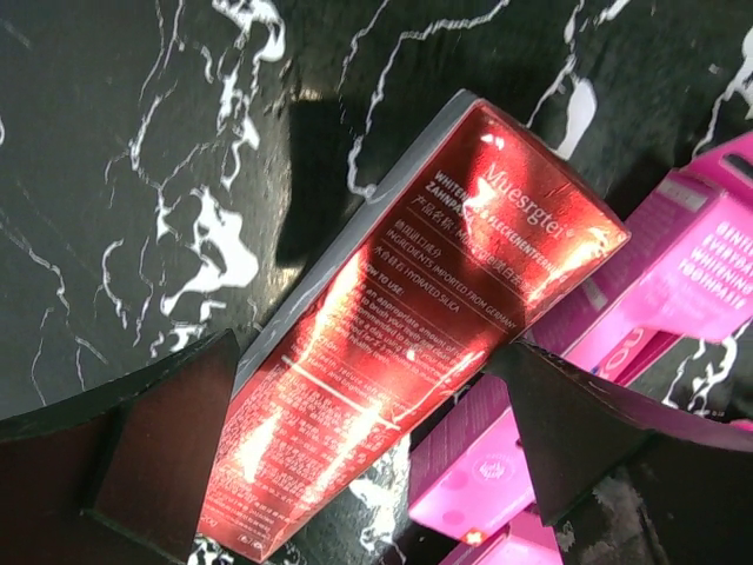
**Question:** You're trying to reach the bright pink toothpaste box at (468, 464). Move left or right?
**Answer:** The bright pink toothpaste box at (468, 464)? right.

